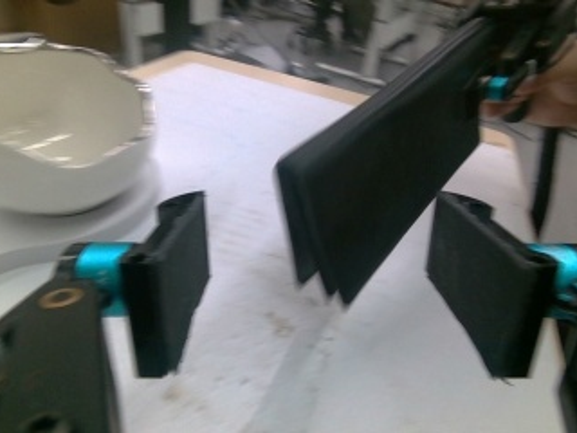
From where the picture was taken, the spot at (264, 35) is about 282.3 centimeters away.
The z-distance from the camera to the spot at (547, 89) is 33.6 centimeters.
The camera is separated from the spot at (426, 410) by 21.9 centimeters.
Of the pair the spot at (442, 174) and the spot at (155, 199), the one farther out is the spot at (155, 199).
